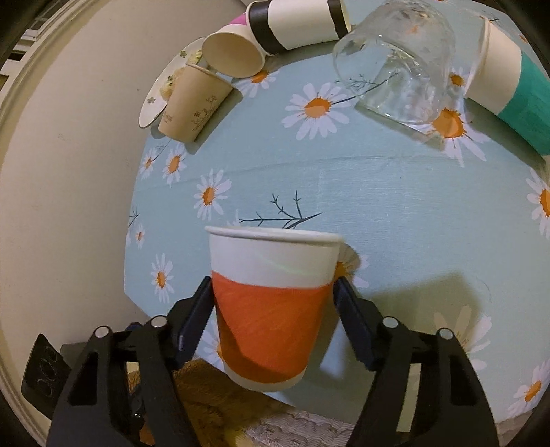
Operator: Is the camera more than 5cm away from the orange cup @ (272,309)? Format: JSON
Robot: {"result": true}
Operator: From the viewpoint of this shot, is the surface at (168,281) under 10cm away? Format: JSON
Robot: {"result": false}
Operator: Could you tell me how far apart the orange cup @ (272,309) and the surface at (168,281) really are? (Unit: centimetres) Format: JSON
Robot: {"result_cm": 19.8}
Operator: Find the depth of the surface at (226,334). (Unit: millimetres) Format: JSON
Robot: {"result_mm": 96}
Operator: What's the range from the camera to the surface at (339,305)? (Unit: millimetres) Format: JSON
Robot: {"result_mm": 98}
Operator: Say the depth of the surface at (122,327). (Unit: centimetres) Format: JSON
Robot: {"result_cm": 51.4}
